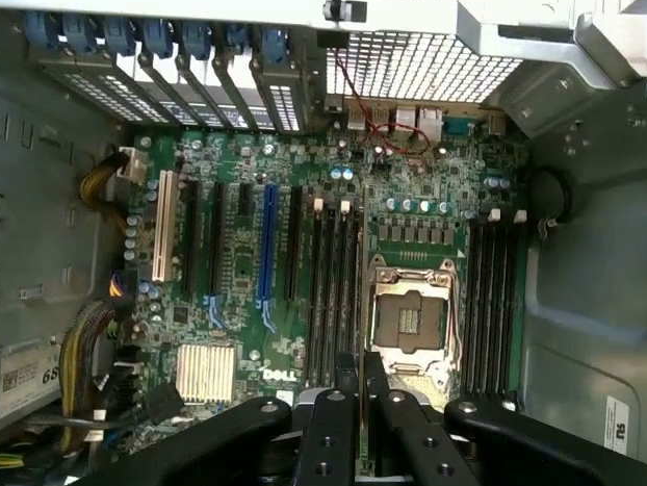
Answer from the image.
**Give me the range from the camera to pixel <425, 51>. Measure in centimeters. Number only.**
22.4

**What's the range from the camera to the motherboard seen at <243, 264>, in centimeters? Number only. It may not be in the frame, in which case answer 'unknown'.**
32.8

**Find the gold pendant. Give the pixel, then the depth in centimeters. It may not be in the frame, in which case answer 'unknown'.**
unknown

